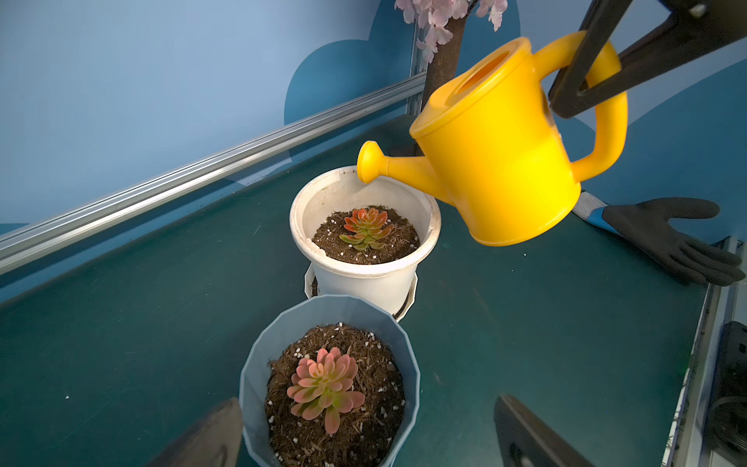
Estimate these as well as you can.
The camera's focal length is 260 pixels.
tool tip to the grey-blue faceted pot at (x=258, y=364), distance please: ~6 inches.
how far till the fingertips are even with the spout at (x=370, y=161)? ~8 inches.
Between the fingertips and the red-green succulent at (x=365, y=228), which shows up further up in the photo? The red-green succulent at (x=365, y=228).
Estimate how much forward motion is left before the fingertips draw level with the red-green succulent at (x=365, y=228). ~9 inches.
